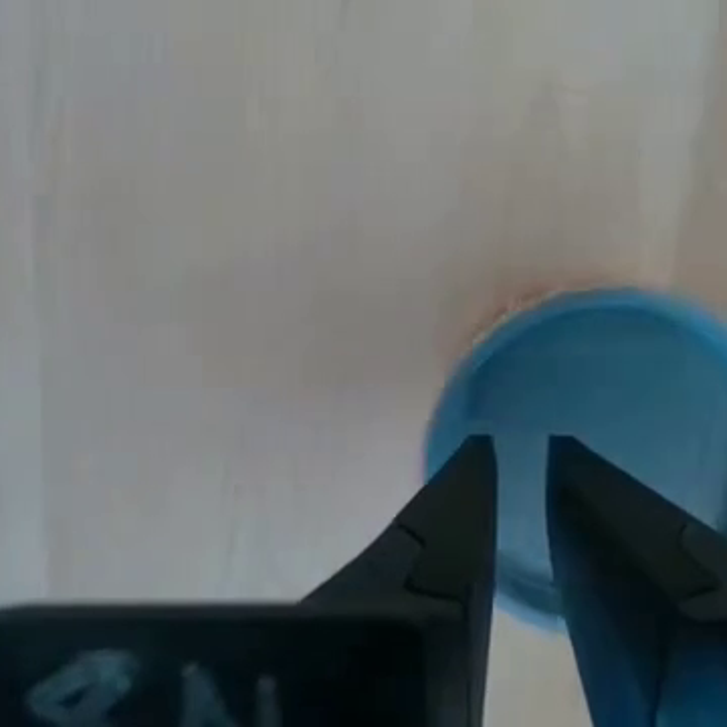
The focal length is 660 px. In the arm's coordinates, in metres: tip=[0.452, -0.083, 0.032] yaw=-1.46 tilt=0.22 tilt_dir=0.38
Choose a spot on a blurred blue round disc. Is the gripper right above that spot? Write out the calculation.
Blurred blue round disc: pixel (625, 437)
Spot straight below the gripper: (518, 423)
Gap right in the image ≈ 0.022 m
Gap up in the image ≈ -0.002 m
Image right, in the arm's axes = (cos(yaw), sin(yaw)) = (cos(-1.46), sin(-1.46)) = (0.111, -0.994)
Image up, in the arm's axes = (-sin(yaw), cos(yaw)) = (0.994, 0.111)
Move = gap right * image right + gap up * image up = 0.022 * (0.111, -0.994) + (-0.002) * (0.994, 0.111) = (0.000, -0.022) m
Target = tip + move = (0.452, -0.083) + (0.000, -0.022) = (0.452, -0.105) m
Distance to move = sqrt(0.000^2 + (-0.022)^2) = 0.022 m
Lined up (within 0.02 m)? 0.022 >= 0.02, so no
